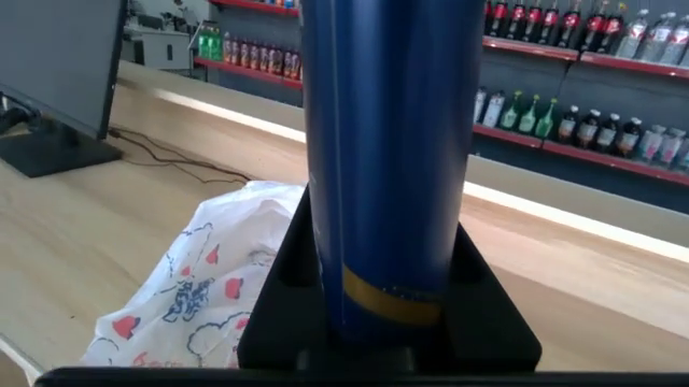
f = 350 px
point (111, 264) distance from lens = 46.7 centimetres
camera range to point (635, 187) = 185.1 centimetres
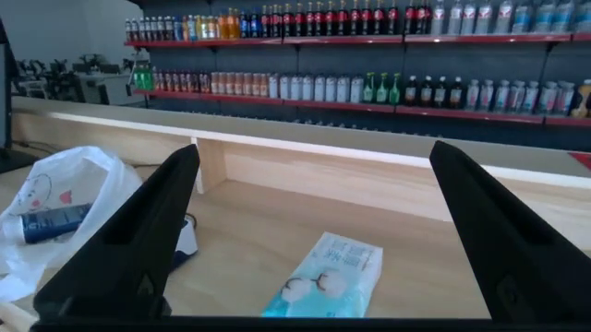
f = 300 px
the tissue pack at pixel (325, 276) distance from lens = 41.1 centimetres
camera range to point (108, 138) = 100.4 centimetres
